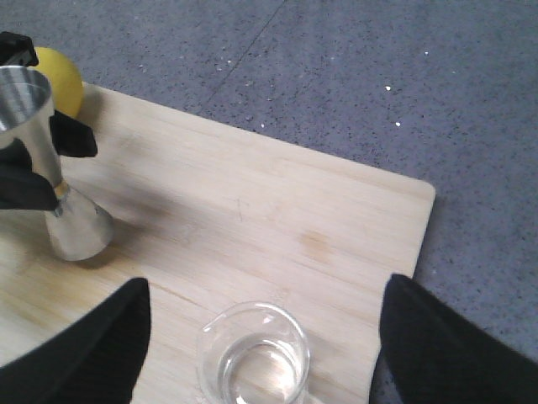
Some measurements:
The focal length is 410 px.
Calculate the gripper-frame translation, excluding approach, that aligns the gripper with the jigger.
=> 10.4 cm left, 3.0 cm up
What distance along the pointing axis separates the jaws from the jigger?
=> 8.6 cm
